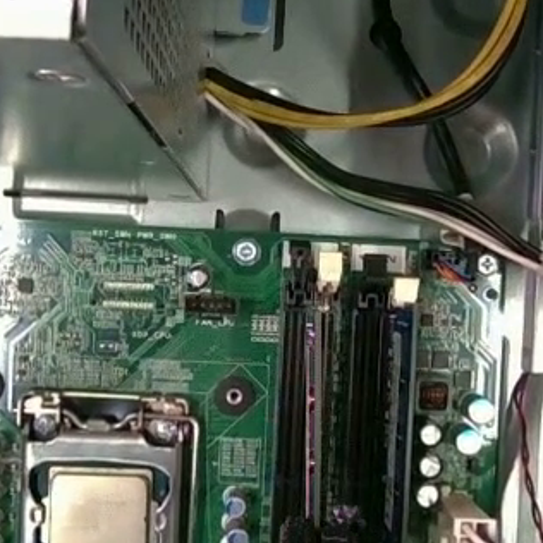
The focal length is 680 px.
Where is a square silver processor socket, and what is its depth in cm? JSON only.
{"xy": [97, 530], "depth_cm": 19.8}
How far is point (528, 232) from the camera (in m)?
0.215
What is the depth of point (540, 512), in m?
0.222
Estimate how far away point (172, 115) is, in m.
0.129
